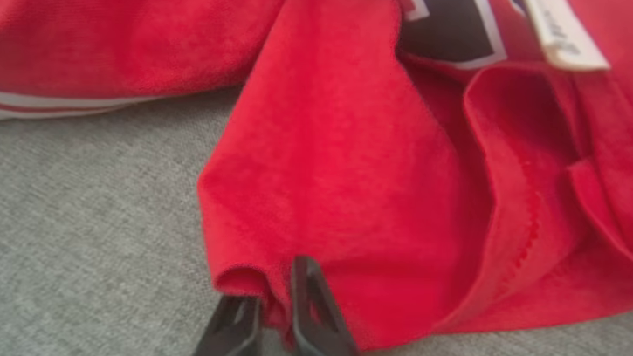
Query: Say the depth of pixel (359, 125). (Unit: cm)
Result: ~10.6 centimeters
Query: Is pixel (308, 35) nearer the camera than pixel (515, 272), or is it the reverse?
Result: pixel (515, 272)
Query: What distance is the red garment near (344, 156) from the camera at? (Unit: cm)
Result: ~10.3 centimeters
Query: How much distance separates the camera from pixel (343, 274)? (Unit: cm)
Result: ~9.4 centimeters
